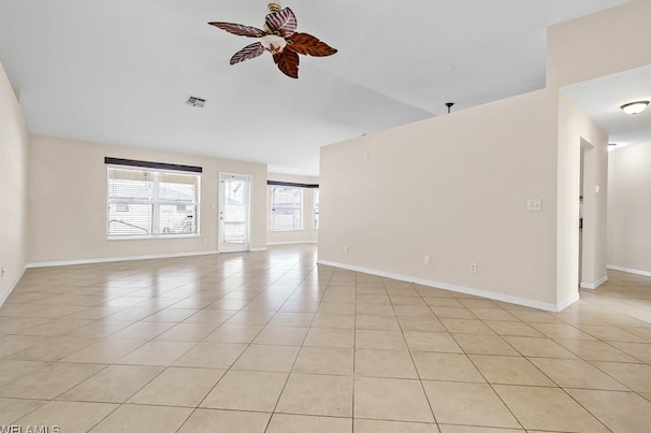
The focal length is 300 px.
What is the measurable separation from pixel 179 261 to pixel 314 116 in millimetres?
4268

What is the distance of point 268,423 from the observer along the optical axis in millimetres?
1404

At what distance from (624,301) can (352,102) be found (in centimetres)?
424

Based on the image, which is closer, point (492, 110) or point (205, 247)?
point (492, 110)

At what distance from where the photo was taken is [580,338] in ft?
7.82

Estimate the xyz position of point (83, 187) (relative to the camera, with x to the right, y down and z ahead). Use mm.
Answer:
(-4907, -592, 6058)

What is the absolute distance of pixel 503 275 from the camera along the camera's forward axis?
342 centimetres

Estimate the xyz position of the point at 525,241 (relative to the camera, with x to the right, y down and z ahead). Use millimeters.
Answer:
(2222, 272, 3235)

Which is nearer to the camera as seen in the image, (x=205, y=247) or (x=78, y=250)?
(x=78, y=250)

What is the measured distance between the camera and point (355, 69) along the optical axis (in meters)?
3.46

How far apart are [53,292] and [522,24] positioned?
19.8 feet

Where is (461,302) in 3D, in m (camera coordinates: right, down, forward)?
(1.57, 0.99, 3.38)

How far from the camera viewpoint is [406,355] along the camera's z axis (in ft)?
6.87

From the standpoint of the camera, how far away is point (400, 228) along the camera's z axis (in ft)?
15.1

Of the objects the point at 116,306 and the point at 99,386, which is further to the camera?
the point at 116,306

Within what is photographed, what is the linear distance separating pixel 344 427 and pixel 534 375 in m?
1.30

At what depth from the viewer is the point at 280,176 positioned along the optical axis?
10283 millimetres

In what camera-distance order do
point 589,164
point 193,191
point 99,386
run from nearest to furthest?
point 99,386 < point 589,164 < point 193,191

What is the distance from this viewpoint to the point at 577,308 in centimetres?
315

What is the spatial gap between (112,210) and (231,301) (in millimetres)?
4805

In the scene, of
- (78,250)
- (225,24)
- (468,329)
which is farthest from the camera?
(78,250)

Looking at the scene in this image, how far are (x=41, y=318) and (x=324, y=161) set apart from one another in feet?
15.4

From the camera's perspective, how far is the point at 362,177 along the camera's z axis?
5.26 metres
